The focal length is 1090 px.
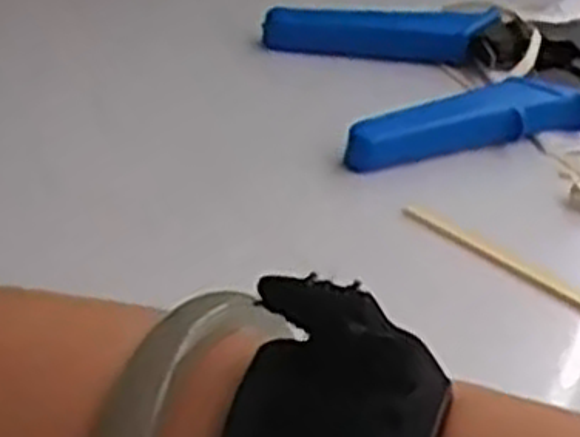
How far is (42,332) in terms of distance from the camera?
0.207 metres

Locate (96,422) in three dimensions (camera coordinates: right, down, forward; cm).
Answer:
(-3.5, 3.7, 19.5)

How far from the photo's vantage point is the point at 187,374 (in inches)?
7.67

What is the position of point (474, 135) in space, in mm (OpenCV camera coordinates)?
(69, -31, 413)

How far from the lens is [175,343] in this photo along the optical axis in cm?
19.9

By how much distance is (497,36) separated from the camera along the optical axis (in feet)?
1.539

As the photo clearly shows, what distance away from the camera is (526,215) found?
38.8 centimetres

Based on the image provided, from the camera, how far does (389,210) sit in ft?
1.277

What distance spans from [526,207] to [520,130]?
0.041 metres

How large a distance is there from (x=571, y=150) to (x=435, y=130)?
0.061m

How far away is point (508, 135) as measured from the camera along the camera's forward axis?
1.372 ft

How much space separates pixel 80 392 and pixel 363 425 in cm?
5.4

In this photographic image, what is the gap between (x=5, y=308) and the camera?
0.216 meters

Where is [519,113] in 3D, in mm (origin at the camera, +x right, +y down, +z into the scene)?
(87, -40, 418)

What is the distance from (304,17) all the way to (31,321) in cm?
27.8

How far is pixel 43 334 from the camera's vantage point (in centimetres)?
20.7
